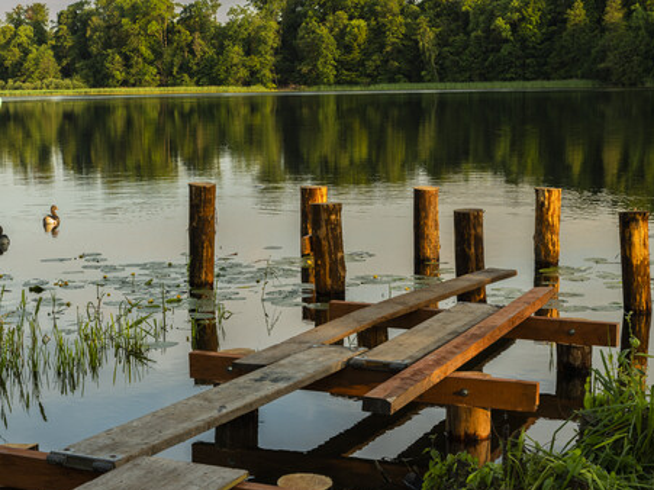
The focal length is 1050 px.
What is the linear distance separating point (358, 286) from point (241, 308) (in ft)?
7.15

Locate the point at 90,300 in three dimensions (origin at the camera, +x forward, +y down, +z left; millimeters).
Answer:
(14514, 783, 3313)

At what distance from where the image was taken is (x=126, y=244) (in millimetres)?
20124

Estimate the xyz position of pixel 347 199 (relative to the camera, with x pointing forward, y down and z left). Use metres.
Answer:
(26.54, -1.15, -0.51)

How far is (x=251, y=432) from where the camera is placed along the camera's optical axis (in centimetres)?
871

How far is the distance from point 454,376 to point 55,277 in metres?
10.1

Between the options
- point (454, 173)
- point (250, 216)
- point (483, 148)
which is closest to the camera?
point (250, 216)

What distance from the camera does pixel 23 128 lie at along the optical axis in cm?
6120

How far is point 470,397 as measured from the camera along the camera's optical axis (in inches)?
319

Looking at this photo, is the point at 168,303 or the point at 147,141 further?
the point at 147,141

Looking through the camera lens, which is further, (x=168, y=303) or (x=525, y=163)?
(x=525, y=163)

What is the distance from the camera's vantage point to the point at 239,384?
781cm

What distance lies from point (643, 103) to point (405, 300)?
67.3 m

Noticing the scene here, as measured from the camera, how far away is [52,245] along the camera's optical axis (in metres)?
20.1

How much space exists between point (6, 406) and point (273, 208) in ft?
50.9

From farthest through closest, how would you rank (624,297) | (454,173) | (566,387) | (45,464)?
(454,173), (624,297), (566,387), (45,464)

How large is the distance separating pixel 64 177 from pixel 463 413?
27187 millimetres

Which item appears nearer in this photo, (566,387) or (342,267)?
(566,387)

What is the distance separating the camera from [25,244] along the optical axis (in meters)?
20.3

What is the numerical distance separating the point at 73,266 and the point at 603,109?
181 ft

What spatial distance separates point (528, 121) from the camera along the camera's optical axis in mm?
56875

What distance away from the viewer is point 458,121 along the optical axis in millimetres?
58586

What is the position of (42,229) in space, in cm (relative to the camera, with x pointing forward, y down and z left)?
(2231, -33, 614)
